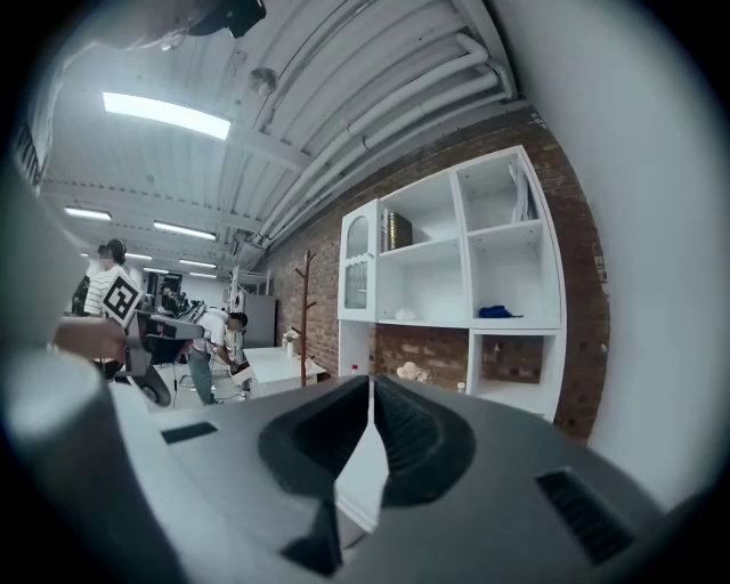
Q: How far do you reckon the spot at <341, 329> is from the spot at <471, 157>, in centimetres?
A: 132.6
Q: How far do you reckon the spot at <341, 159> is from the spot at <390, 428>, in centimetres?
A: 168.4
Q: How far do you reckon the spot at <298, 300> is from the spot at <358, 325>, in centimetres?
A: 137.5
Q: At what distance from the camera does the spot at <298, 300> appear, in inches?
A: 84.9
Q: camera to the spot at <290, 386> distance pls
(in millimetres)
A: 1265
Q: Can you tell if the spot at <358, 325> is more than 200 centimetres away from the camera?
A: no
